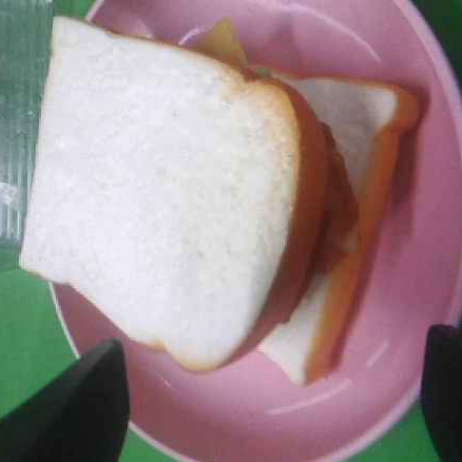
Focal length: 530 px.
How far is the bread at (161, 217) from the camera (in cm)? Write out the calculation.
Actual size ≈ 10.1 cm
Edge pixels: (130, 337), (205, 56)
Size in pixels = sqrt((205 - 130)^2 + (337 - 56)^2) = 291 px
Distance = focal length * actual size / size in pixels = 530 * 10.1 / 291 = 18.4 cm
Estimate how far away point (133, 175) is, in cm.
18.8
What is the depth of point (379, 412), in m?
0.17
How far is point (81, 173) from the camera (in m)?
0.20
